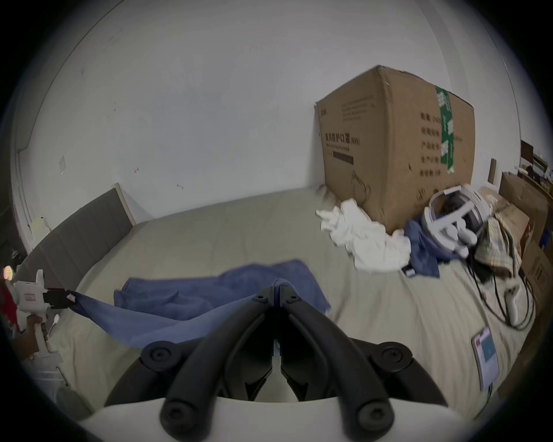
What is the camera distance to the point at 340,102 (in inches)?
19.13

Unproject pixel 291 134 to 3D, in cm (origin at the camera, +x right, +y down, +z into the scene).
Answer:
(8.3, -49.1, 84.3)

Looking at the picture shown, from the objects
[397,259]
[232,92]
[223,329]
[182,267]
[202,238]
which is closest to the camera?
[223,329]

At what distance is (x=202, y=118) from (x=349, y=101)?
77.2cm

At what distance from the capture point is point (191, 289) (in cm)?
37.5

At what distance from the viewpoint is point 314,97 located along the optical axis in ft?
2.408

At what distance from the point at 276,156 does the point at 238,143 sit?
230mm

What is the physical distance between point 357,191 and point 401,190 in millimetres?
189

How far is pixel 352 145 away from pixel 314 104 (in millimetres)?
462

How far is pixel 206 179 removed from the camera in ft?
3.098

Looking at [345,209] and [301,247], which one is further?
[345,209]

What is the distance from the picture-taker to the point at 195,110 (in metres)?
0.728

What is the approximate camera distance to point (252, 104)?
0.745 m

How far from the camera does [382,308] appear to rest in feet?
0.842

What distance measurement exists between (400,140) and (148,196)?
141.5 cm

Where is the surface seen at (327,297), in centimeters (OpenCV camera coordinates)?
(10.9, 16.4, 31.7)

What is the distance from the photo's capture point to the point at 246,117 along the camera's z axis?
78.2 centimetres

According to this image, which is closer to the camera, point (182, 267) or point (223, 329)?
point (223, 329)

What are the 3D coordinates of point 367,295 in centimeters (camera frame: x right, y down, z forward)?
(19.8, 15.9, 29.5)

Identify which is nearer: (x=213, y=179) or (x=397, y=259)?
(x=397, y=259)

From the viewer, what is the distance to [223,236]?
2.015 feet

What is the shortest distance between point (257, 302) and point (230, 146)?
941 mm

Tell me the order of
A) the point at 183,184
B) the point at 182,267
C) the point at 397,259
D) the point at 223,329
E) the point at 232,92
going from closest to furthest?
1. the point at 223,329
2. the point at 397,259
3. the point at 182,267
4. the point at 232,92
5. the point at 183,184
